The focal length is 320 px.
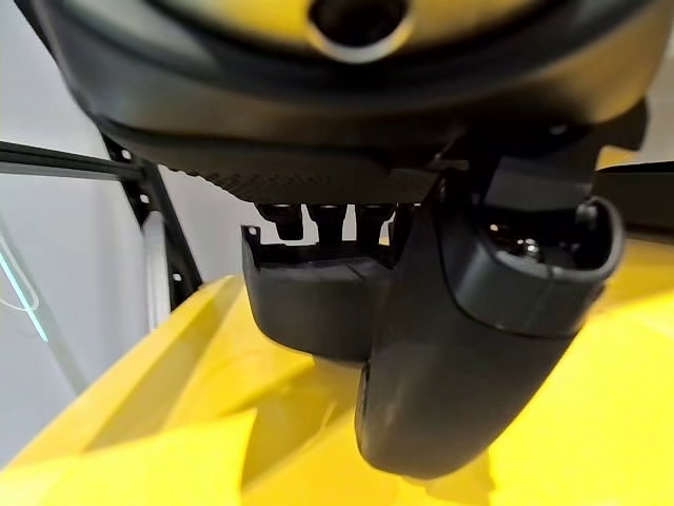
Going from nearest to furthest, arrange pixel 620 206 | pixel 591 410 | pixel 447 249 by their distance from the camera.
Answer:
1. pixel 447 249
2. pixel 591 410
3. pixel 620 206

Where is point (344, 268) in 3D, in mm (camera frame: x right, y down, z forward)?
(-3, 1, 105)

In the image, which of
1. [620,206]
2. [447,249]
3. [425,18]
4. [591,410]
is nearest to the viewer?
[425,18]

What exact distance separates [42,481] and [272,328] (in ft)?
0.44

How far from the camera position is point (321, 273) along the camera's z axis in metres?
0.10

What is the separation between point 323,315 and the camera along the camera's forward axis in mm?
102

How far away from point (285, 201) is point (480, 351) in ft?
0.22

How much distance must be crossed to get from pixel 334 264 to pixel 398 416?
5.1 centimetres

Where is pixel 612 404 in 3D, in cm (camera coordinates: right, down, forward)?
(7.4, 4.0, 9.2)

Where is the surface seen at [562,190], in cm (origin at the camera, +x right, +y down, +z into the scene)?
(3.6, -1.3, 5.5)

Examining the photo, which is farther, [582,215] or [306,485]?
[306,485]

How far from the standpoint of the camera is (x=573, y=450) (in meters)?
0.08

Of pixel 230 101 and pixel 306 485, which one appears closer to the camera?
pixel 230 101

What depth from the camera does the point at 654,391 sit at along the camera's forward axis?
9.6 cm

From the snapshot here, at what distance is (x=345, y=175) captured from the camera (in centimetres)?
7.0

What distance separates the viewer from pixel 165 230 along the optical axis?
60.5 cm

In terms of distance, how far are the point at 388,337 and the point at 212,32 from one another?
2.68 inches

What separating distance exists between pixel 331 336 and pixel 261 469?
78 mm

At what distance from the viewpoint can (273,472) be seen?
0.13m

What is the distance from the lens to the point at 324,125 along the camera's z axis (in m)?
0.05

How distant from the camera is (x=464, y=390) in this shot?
0.07 metres

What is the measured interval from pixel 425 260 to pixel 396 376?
32mm

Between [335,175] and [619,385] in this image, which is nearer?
[335,175]
